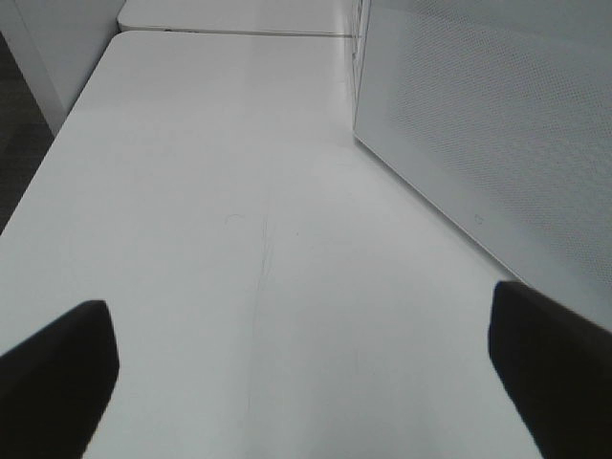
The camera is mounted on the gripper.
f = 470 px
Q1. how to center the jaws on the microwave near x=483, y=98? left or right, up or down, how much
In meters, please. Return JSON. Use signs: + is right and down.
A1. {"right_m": 0.142, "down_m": -0.023}

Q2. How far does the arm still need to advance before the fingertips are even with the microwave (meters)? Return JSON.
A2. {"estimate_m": 0.268}

